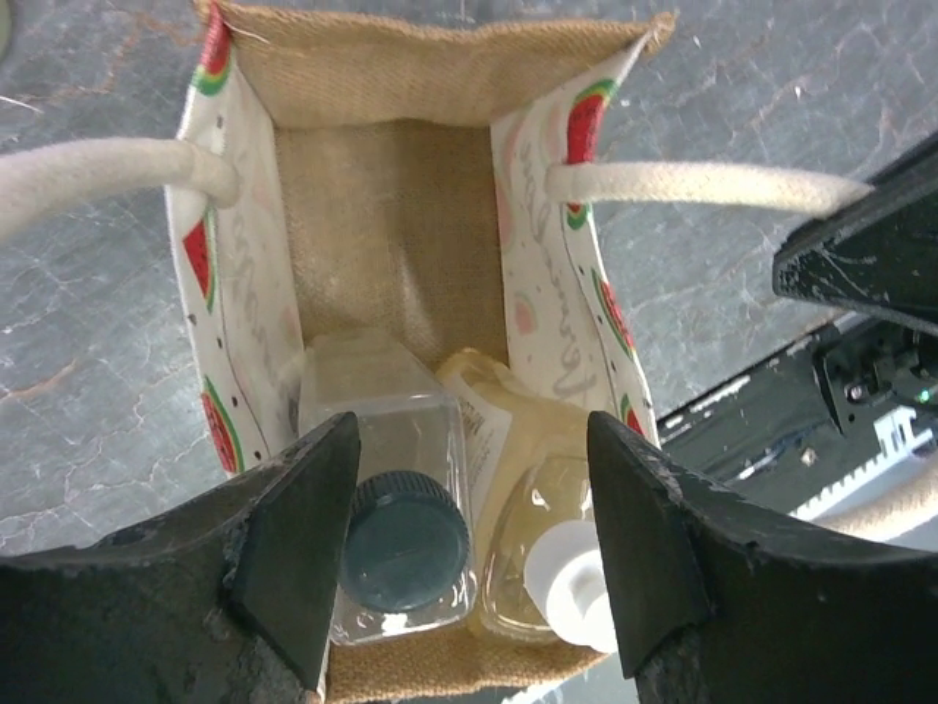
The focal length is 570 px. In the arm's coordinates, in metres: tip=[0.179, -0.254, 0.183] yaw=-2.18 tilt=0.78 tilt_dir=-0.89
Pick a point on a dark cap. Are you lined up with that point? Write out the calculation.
Dark cap: at (405, 553)
Spot straight below the gripper: (454, 411)
Error right in the picture ≈ -0.019 m
Error up in the picture ≈ -0.030 m
Picture right, in the arm's axes = (cos(yaw), sin(yaw)) = (cos(-2.18), sin(-2.18)) = (-0.572, -0.820)
Picture up, in the arm's axes = (-sin(yaw), cos(yaw)) = (0.820, -0.572)
Move = error right * picture right + error up * picture up = -0.019 * (-0.572, -0.820) + (-0.030) * (0.820, -0.572) = (-0.014, 0.033) m
New position = tip + move = (0.179, -0.254) + (-0.014, 0.033) = (0.165, -0.221) m
Distance to move = sqrt((-0.014)^2 + 0.033^2) = 0.036 m
Lined up (within 0.02 m)? 0.036 >= 0.02, so no
